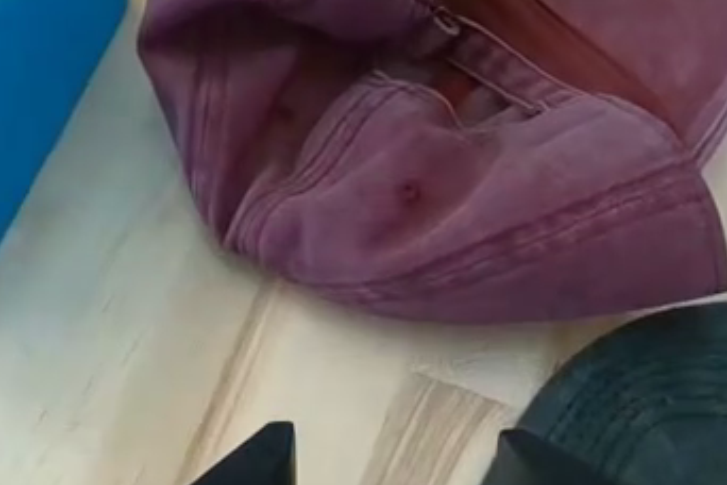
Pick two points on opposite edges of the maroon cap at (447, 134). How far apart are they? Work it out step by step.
Physical size: about 19.2 cm
Endpoints: (173, 134), (721, 134)
Size in the image = 721 - 173 = 548 px
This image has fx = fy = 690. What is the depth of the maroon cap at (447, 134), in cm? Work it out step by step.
Depth = focal length * physical size / size in the image = 690 * 19.2 / 548 = 24.2 cm
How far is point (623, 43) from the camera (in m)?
0.253
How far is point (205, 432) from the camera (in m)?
0.230
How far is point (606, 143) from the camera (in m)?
0.192
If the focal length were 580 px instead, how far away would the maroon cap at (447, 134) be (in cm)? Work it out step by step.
Depth = focal length * physical size / size in the image = 580 * 19.2 / 548 = 20.3 cm
